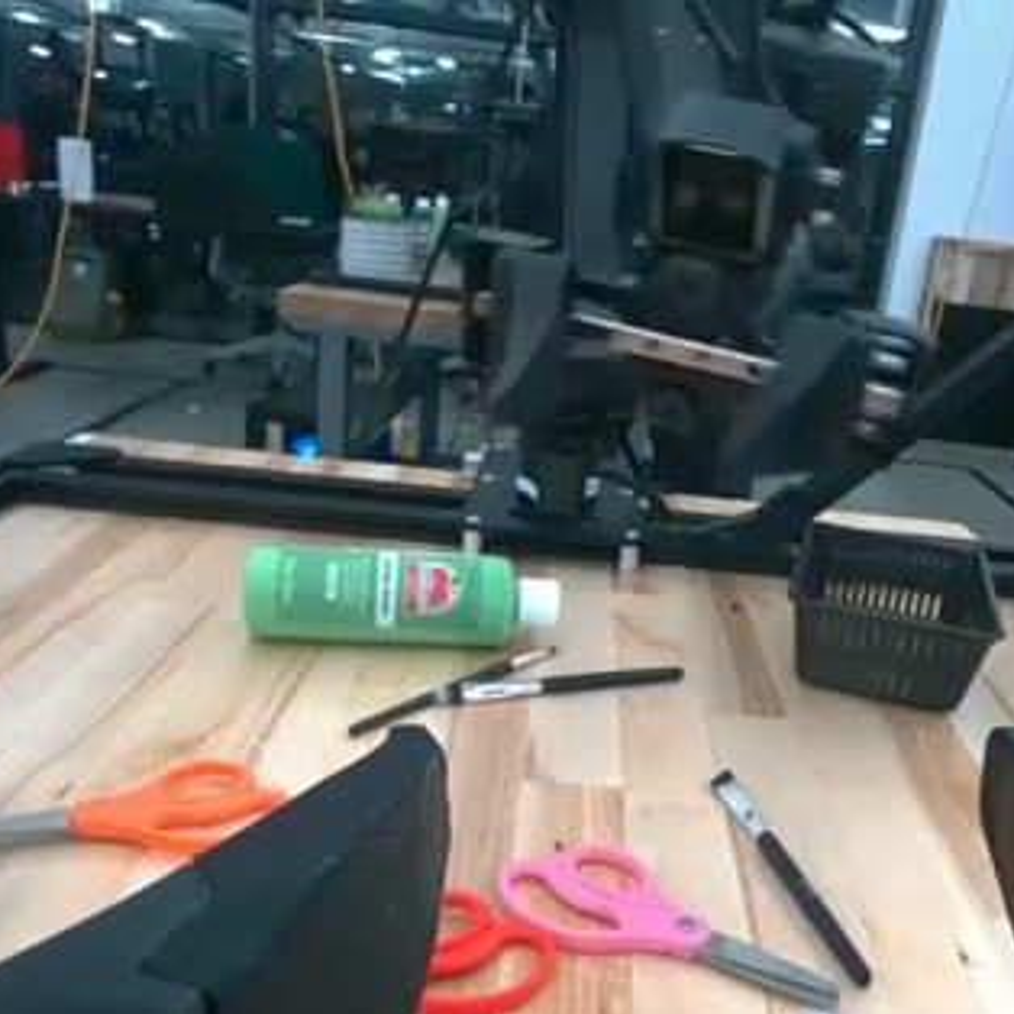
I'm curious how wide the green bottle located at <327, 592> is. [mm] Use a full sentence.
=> For the green bottle located at <327, 592>, the width is 47 millimetres.
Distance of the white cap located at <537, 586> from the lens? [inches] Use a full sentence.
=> The estimated depth of the white cap located at <537, 586> from the camera is 22.5 inches.
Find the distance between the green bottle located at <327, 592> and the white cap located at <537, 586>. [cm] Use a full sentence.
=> The vector from the green bottle located at <327, 592> to the white cap located at <537, 586> has a length of 11.0 centimetres.
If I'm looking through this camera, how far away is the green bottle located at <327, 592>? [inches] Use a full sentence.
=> The z-distance from the camera to the green bottle located at <327, 592> is 20.9 inches.
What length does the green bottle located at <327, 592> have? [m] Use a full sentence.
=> Judging from the image, the green bottle located at <327, 592> is about 0.161 metres long.
